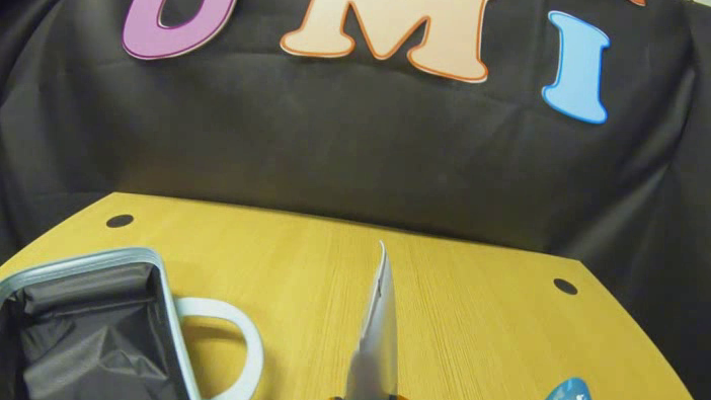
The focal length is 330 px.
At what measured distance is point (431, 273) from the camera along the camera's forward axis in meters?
0.469

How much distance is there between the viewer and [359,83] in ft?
1.639

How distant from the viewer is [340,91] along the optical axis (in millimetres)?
507

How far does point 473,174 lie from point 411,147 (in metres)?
0.127

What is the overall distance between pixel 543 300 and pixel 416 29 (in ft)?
1.759

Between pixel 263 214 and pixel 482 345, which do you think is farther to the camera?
pixel 263 214

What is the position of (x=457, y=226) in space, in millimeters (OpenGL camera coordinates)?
(198, -53, -609)

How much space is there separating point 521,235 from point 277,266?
1.593 ft

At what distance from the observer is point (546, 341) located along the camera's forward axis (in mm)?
333

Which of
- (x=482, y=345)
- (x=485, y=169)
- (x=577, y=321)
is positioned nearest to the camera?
(x=482, y=345)

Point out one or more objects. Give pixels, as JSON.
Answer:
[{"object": "pale blue-capped tube", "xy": [375, 341]}, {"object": "small white suitcase", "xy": [79, 382]}]

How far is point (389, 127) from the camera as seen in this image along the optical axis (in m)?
0.532

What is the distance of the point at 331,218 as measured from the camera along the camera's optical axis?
620 mm

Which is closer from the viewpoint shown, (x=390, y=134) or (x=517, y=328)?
(x=517, y=328)

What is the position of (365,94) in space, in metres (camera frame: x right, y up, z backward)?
(0.013, 0.198, -0.508)

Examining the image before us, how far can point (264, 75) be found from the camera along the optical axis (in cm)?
49.4

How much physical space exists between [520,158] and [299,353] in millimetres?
520

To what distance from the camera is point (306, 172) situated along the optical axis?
0.577 meters
